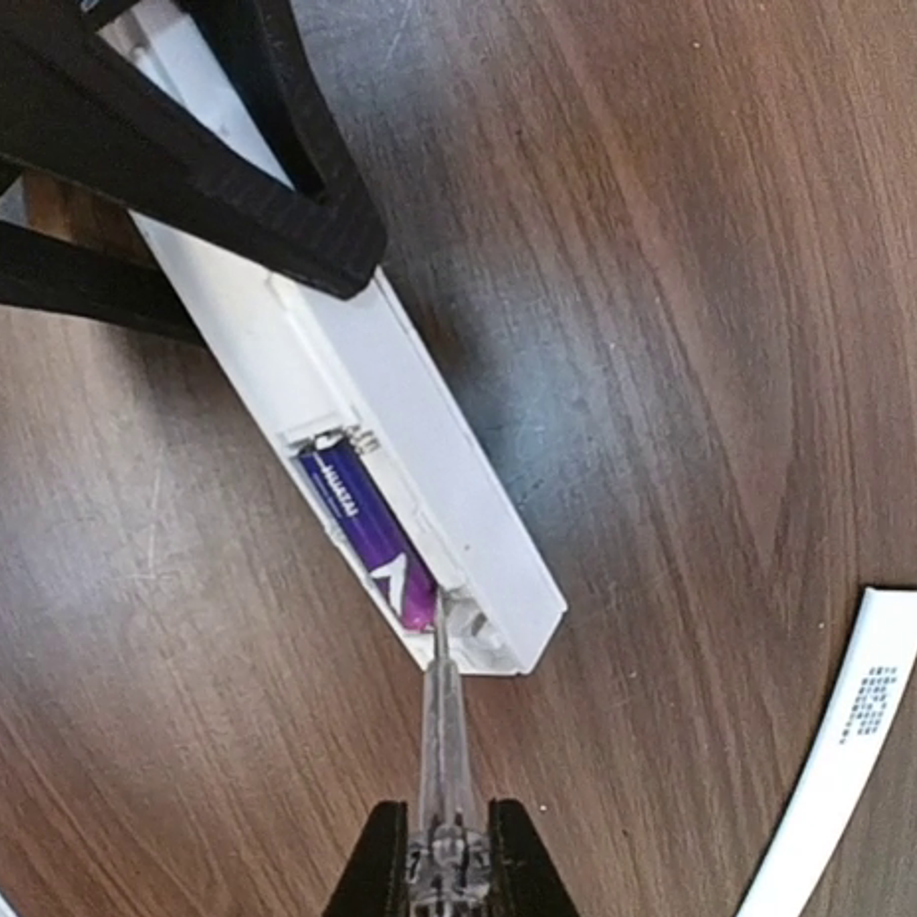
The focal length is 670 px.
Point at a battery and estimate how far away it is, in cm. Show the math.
Location: (371, 535)
Endpoints: (350, 545), (395, 518)
Size in pixels = √((395 - 350)² + (545 - 518)²) = 52 px
Real size ≈ 1.0 cm
Distance from the camera = focal length · real size / size in pixels = 670 · 1.0 / 52 = 12.9 cm
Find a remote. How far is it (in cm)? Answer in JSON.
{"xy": [387, 387], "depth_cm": 11.0}
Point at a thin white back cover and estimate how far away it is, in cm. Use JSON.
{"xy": [842, 763], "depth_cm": 17.0}
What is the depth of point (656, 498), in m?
0.15
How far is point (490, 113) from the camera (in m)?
0.14
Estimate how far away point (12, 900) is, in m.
0.17
